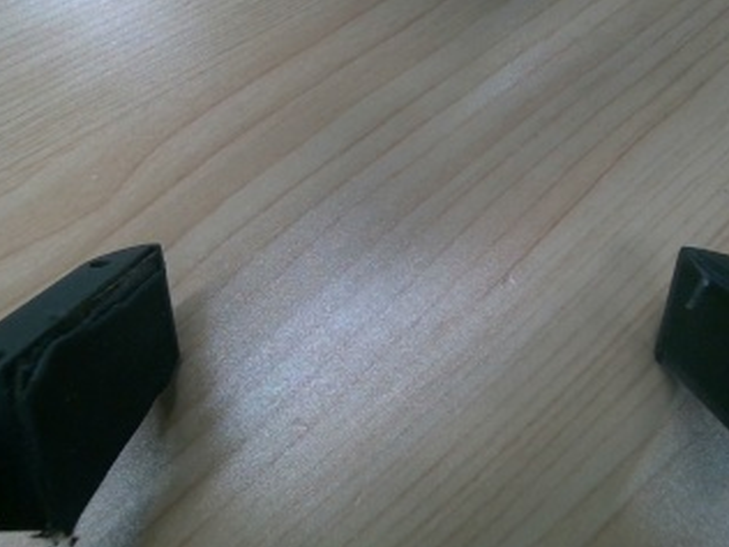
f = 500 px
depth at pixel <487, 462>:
90 mm
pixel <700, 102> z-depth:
121 mm
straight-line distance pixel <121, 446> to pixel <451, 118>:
95 mm
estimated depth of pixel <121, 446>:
73 mm
